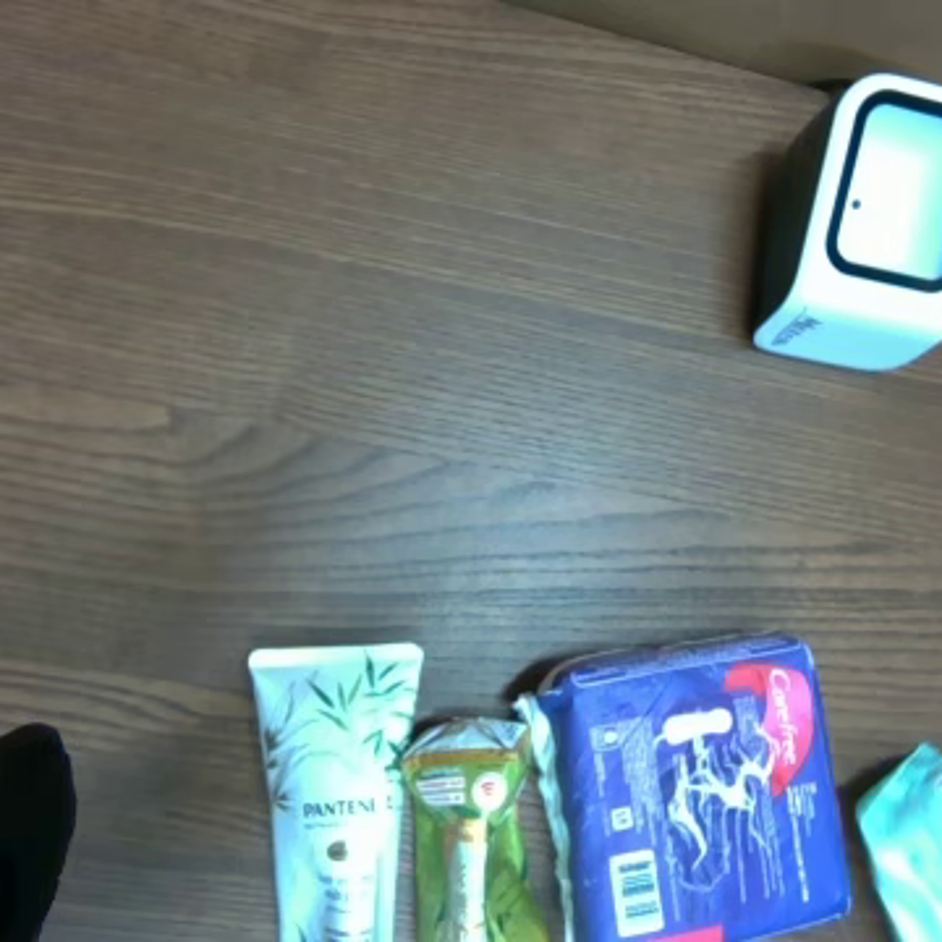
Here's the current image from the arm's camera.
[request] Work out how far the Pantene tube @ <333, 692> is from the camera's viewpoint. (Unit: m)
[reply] about 0.377 meters
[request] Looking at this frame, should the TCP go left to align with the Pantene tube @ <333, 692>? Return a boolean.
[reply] true
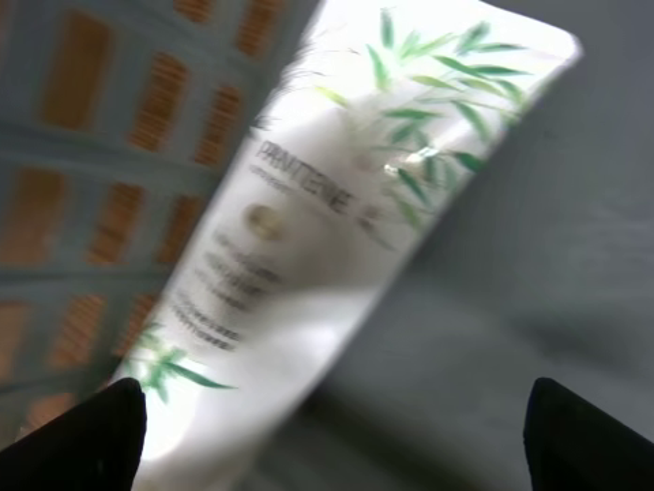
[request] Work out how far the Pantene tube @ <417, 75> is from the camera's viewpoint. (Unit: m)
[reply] about 0.117 meters
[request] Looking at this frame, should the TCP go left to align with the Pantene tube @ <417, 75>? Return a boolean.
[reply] false
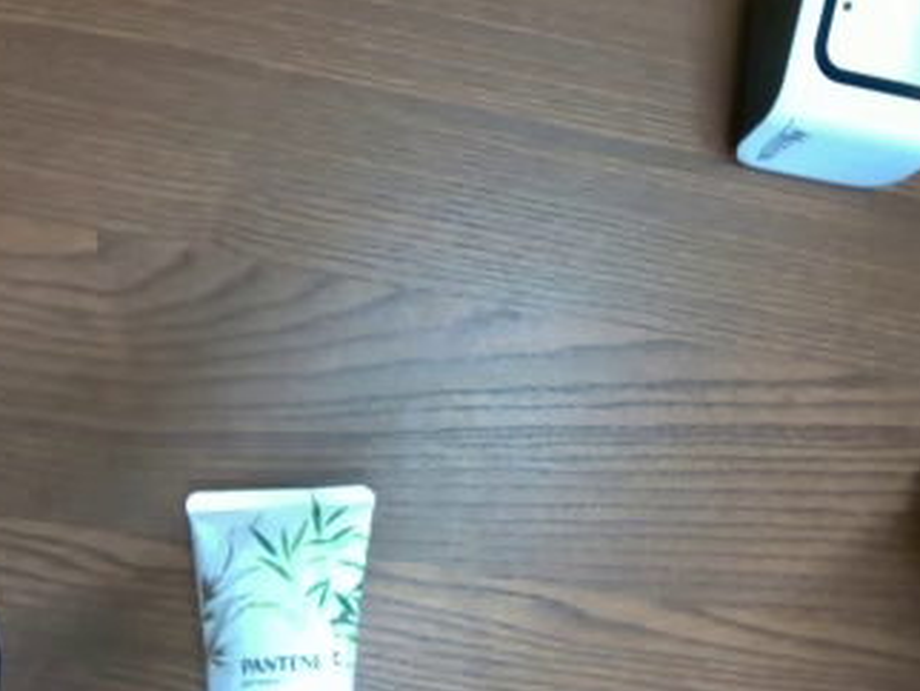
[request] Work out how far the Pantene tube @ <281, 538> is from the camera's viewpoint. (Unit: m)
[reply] about 0.384 meters
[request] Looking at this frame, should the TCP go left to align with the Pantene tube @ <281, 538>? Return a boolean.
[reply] true
